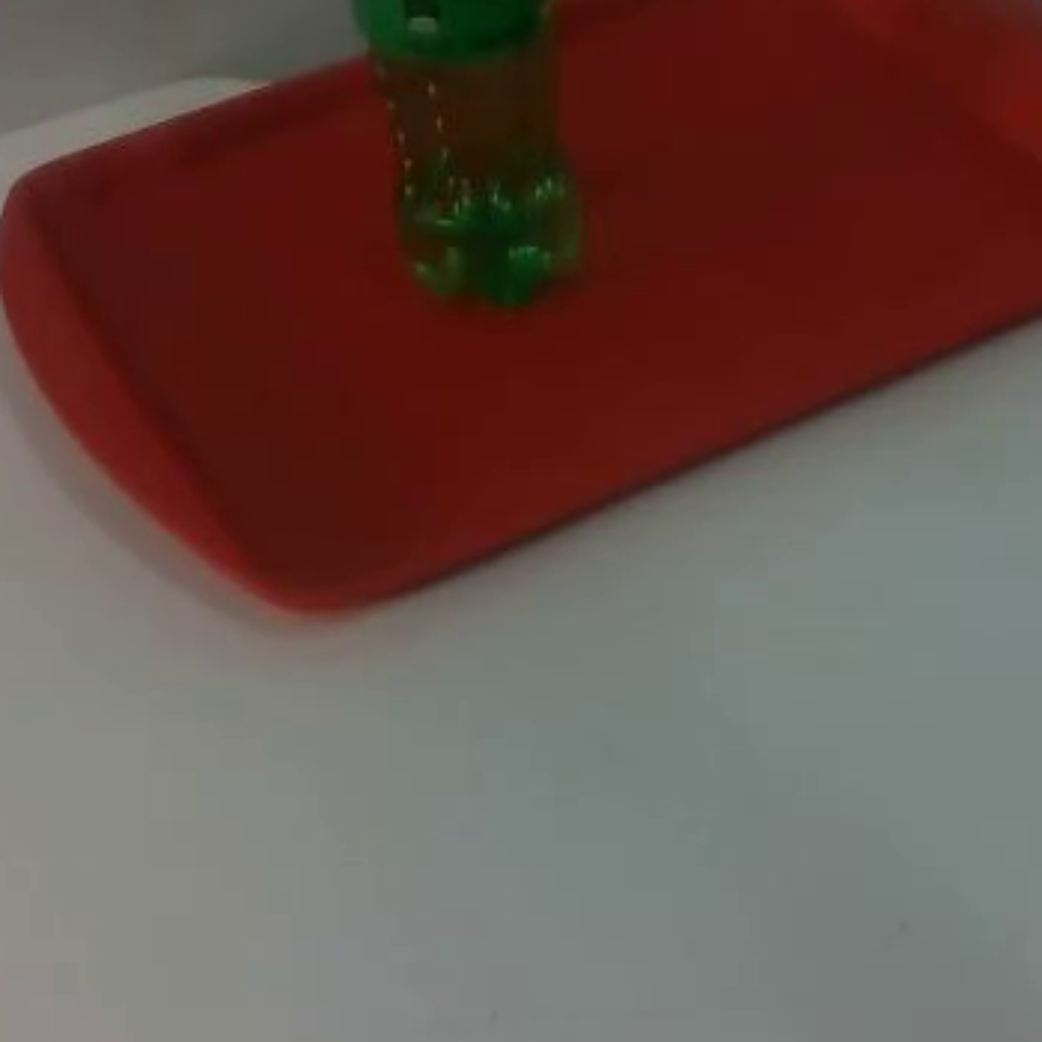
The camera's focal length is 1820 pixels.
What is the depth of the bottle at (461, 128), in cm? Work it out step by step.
Real size ≈ 5.2 cm
Edge pixels: (393, 137), (559, 117)
Size in pixels = √((559 − 393)² + (137 − 117)²) = 167 px
Distance = focal length × real size / size in pixels = 1820 × 5.2 / 167 = 56.7 cm
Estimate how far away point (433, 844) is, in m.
0.477
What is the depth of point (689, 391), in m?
0.585
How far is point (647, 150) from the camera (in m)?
0.672
